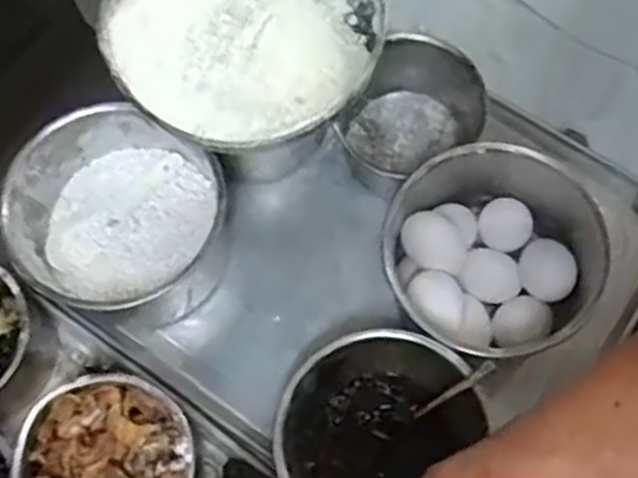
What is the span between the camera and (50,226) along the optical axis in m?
0.61

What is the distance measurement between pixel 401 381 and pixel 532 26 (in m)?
0.36

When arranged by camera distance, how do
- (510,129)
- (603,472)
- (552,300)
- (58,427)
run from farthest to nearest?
(510,129)
(552,300)
(58,427)
(603,472)

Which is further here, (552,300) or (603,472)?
(552,300)

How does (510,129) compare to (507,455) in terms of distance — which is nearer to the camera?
(507,455)

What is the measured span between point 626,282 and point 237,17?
39.2 centimetres

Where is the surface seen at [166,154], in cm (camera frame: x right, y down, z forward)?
(-12.2, -6.7, 62.1)

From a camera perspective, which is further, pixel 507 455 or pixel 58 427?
pixel 58 427

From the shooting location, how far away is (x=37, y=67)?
0.80m

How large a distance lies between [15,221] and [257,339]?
0.667ft

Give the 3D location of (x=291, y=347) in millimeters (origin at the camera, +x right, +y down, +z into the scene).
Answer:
(-22, 88, 625)

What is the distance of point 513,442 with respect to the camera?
394 millimetres

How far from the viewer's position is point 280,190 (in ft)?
2.23

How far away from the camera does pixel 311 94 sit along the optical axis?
56.7 cm

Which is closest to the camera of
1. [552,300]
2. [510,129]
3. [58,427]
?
[58,427]

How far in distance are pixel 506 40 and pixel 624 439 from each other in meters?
0.45

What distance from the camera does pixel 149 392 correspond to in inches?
20.87

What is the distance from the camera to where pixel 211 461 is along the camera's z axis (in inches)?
23.00

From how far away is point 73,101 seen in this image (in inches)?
32.55

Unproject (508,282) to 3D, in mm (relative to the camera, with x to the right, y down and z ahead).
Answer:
(150, 34, 603)

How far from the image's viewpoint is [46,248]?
60.6 cm

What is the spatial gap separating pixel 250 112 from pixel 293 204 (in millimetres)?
129

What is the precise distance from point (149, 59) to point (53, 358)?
24.6 centimetres
